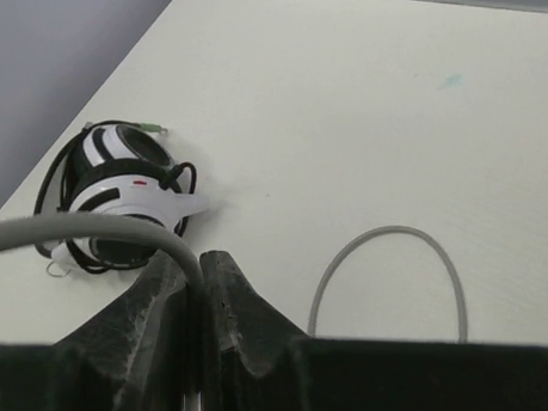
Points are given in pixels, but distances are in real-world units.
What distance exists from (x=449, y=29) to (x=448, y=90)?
0.218ft

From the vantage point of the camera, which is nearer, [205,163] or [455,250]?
[455,250]

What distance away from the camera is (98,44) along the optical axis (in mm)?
706

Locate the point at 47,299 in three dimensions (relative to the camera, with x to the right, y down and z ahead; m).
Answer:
(-0.234, 0.097, 0.507)

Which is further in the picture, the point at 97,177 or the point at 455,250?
the point at 97,177

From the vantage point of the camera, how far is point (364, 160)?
42.0cm

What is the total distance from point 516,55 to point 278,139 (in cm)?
19.5

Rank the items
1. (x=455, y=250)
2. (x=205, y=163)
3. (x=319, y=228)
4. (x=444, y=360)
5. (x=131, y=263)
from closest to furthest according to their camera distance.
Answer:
(x=444, y=360)
(x=455, y=250)
(x=319, y=228)
(x=131, y=263)
(x=205, y=163)

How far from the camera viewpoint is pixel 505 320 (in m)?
0.32

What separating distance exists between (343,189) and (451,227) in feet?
0.29

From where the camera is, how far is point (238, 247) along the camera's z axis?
0.43 meters

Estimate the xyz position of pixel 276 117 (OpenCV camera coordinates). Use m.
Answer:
(0.001, -0.083, 0.490)

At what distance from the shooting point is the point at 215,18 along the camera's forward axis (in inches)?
24.74

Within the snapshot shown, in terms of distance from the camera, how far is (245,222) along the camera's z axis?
44.1cm

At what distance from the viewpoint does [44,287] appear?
20.34 inches

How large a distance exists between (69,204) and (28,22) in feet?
1.14

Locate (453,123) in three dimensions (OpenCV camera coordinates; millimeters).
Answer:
(131, -61, 402)

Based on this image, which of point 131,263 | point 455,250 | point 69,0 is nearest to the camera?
point 455,250

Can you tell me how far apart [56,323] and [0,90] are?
34.1 cm

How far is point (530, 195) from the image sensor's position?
0.35m

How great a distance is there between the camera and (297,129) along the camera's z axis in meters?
0.47

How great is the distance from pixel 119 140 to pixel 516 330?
325 mm

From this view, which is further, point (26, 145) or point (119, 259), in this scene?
point (26, 145)
